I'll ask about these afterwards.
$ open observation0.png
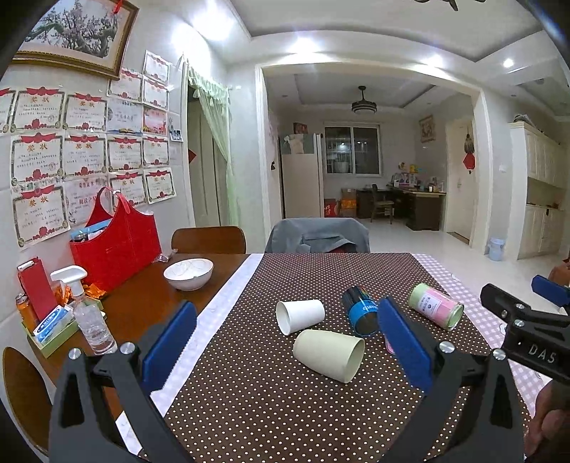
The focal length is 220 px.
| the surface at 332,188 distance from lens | 5162mm. |
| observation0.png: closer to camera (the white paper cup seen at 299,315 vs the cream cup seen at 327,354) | The cream cup. |
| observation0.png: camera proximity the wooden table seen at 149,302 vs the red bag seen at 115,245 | The wooden table. |
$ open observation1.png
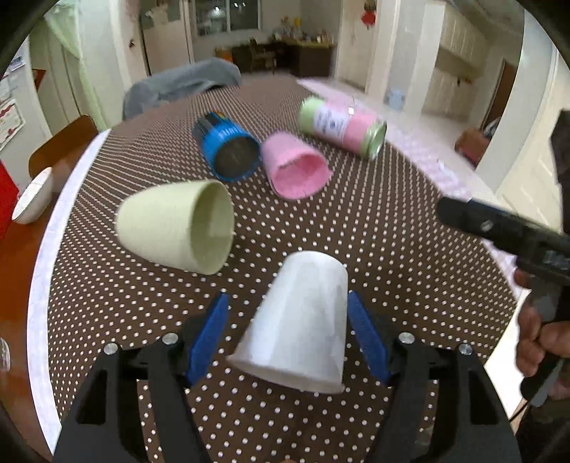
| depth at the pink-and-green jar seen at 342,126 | 280mm. |
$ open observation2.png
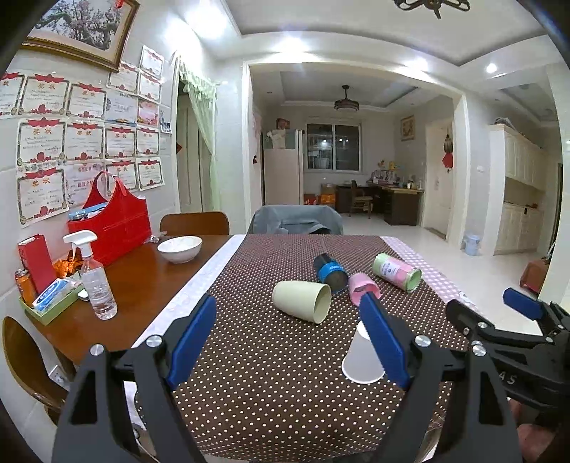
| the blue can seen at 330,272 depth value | 507mm. |
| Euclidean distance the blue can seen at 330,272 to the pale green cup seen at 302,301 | 139mm. |
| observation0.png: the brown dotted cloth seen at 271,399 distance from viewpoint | 276mm. |
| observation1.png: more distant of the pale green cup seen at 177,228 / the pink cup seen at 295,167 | The pink cup. |
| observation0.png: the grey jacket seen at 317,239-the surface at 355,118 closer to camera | The grey jacket seen at 317,239. |
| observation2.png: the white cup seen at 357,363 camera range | 266mm. |
